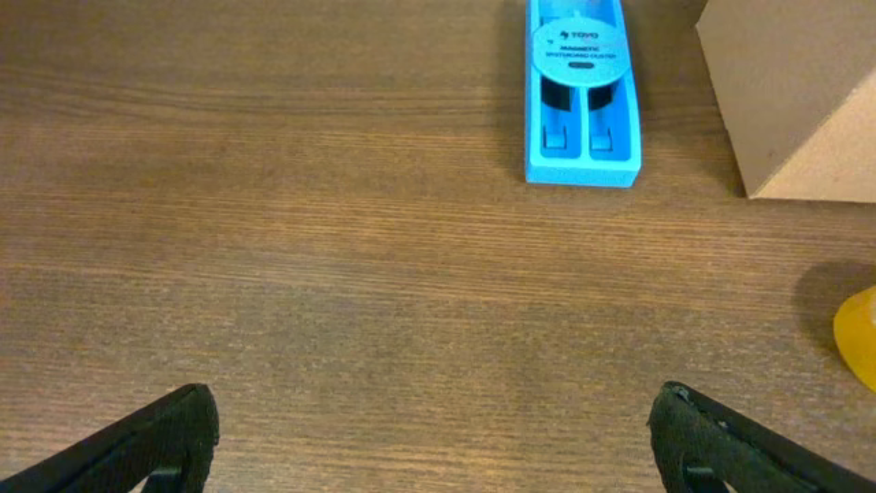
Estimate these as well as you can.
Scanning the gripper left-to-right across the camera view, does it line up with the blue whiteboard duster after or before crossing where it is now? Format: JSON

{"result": "after"}

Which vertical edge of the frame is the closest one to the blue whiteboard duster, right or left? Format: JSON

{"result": "right"}

